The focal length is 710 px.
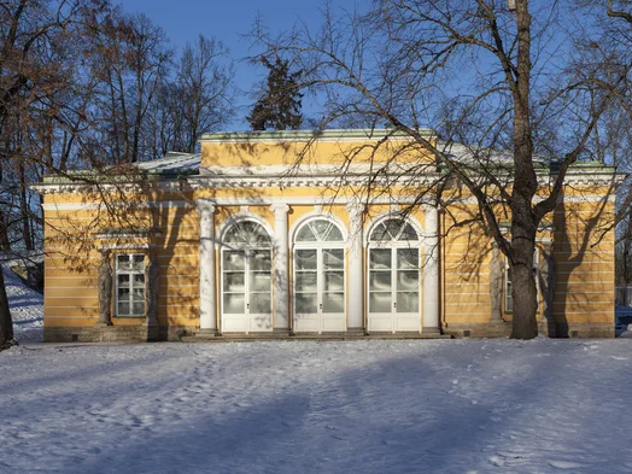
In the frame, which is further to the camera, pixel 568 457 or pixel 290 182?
pixel 290 182

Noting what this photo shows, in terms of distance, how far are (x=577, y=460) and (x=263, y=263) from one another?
1379cm

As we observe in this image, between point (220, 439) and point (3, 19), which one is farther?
point (3, 19)

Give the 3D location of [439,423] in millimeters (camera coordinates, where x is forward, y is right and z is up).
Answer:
(7249, 1258, -1902)

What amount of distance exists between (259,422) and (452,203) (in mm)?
12224

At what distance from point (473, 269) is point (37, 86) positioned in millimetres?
11405

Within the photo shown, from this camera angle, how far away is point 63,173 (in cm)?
1458

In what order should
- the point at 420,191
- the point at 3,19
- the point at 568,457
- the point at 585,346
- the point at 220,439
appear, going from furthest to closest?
the point at 420,191 → the point at 3,19 → the point at 585,346 → the point at 220,439 → the point at 568,457

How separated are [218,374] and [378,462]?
213 inches

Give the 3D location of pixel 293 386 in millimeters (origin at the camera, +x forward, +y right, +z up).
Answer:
(9840, -308, -2061)

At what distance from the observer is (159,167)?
2086 centimetres

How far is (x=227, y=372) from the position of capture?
1122cm

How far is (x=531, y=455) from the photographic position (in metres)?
5.94

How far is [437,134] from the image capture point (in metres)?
13.9

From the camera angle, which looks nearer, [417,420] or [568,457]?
[568,457]

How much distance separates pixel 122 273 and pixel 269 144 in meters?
5.43

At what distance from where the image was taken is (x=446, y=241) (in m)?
18.8

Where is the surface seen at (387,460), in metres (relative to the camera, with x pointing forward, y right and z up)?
(6.03, 0.61, -1.89)

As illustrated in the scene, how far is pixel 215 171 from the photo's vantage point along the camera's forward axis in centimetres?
1878

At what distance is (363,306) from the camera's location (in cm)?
1863

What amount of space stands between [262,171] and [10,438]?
12.4m

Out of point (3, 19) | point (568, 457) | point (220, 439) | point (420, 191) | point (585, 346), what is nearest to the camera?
point (568, 457)

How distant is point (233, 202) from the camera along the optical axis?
18.8 m
